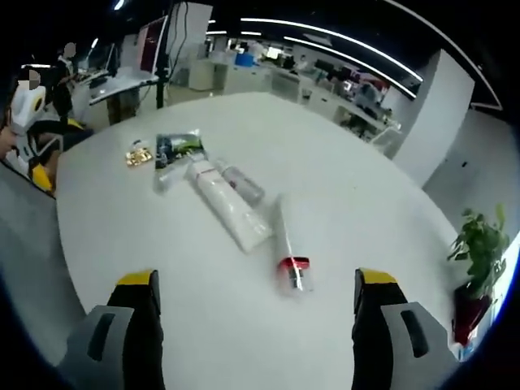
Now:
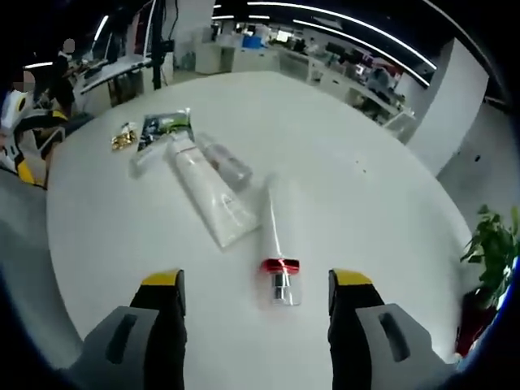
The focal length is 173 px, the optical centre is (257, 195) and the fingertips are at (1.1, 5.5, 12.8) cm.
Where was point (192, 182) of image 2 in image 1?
[215, 200]
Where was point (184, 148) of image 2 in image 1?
[204, 169]
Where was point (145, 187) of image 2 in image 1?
[169, 202]
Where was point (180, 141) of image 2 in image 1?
[199, 163]
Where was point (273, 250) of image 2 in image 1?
[286, 252]
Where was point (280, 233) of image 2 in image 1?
[292, 239]
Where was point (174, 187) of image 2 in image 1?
[197, 204]
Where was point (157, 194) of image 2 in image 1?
[182, 210]
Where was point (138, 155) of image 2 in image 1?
[159, 173]
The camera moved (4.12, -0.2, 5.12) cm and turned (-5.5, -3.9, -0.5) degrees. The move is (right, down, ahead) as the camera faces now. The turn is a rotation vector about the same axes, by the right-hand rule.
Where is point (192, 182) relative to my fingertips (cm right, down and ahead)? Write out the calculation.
Same point in image 1: (215, 200)
Lens distortion: too large to triangulate
Depth ~ 22.3 cm
Right of the camera ~ -8.9 cm
Down from the camera ~ -1.8 cm
Offset = (right, down, depth) - fingertips = (-8.9, -1.8, 22.3) - (1.1, 5.5, 12.8) = (-10.0, -7.3, 9.5) cm
Between the fingers? no
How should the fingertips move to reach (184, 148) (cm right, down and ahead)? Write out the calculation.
Same point in image 1: (204, 169)
Lens distortion: too large to triangulate
Depth ~ 24.5 cm
Right of the camera ~ -11.3 cm
Down from the camera ~ -7.4 cm
Offset = (right, down, depth) - fingertips = (-11.3, -7.4, 24.5) - (1.1, 5.5, 12.8) = (-12.4, -12.9, 11.7) cm
Between the fingers? no
